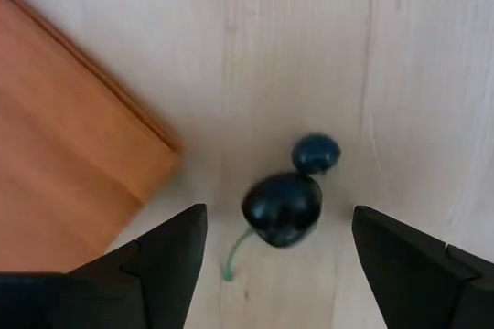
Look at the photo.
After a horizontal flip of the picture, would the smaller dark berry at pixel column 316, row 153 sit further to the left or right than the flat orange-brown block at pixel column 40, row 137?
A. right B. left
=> B
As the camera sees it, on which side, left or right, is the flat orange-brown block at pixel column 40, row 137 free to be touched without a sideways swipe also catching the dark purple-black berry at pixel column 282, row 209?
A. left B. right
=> A
